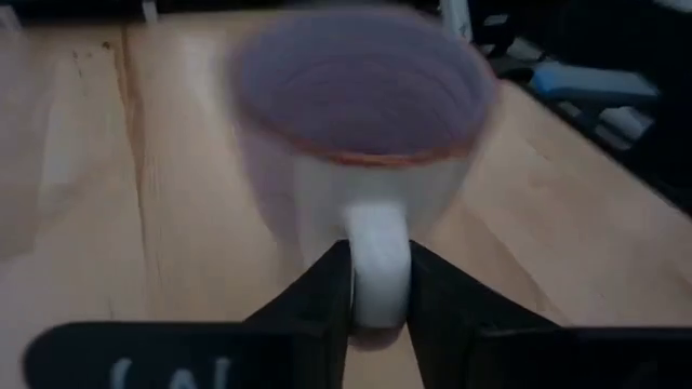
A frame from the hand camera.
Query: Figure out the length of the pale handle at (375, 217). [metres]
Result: 0.035
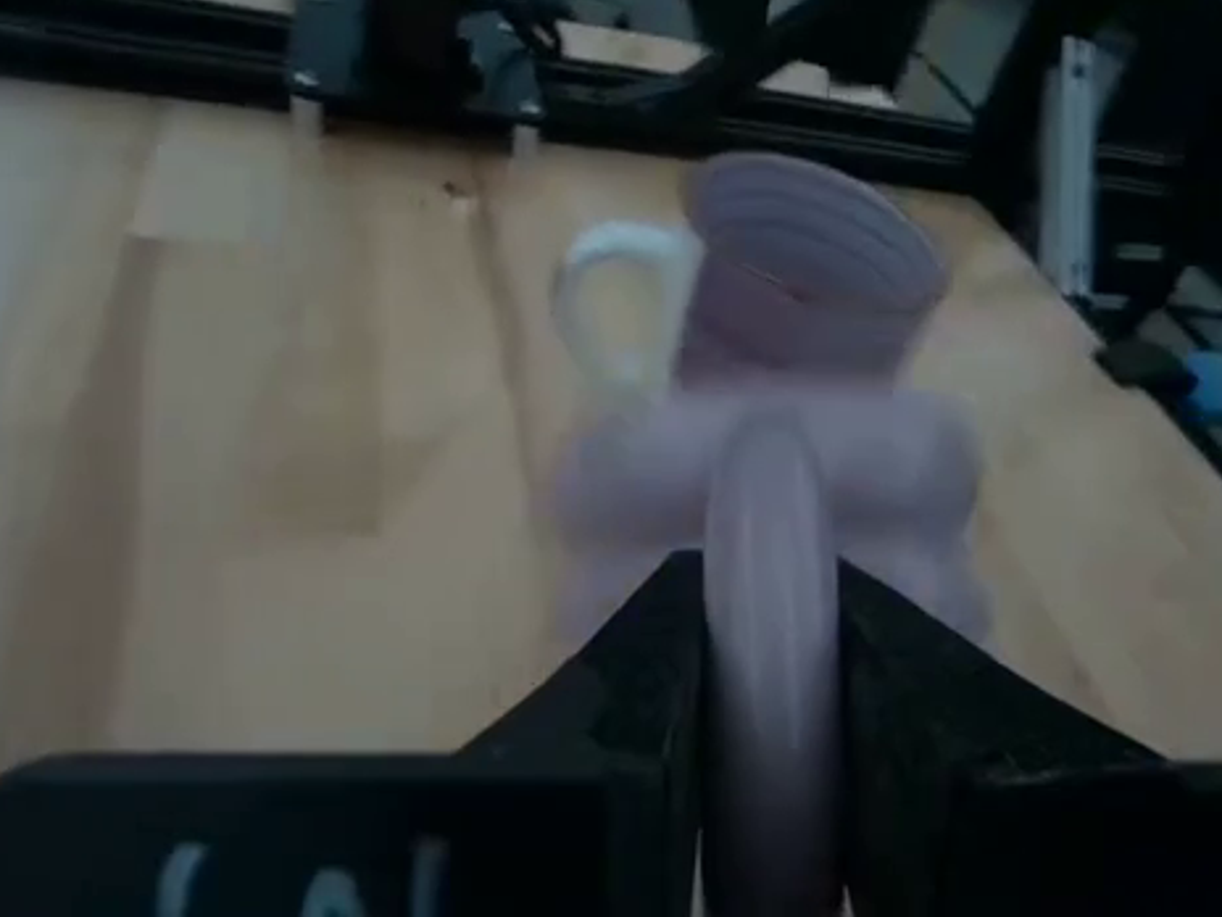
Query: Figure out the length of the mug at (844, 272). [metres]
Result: 0.121
